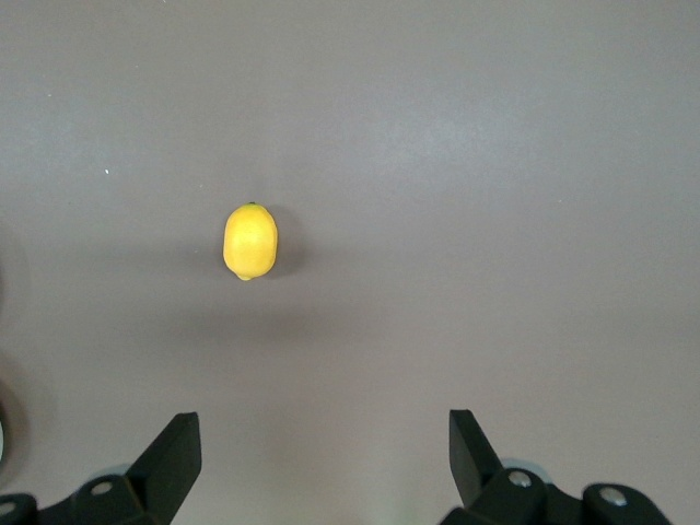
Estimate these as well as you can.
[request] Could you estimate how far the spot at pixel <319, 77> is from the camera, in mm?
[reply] approximately 496 millimeters
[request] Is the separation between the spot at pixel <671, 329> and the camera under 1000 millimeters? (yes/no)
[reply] yes
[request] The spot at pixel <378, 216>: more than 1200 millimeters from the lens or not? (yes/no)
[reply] no
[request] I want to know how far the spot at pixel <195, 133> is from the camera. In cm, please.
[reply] approximately 51.0 centimeters
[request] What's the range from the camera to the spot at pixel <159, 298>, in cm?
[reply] approximately 55.1 centimeters
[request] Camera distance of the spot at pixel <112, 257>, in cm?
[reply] approximately 54.1 centimeters
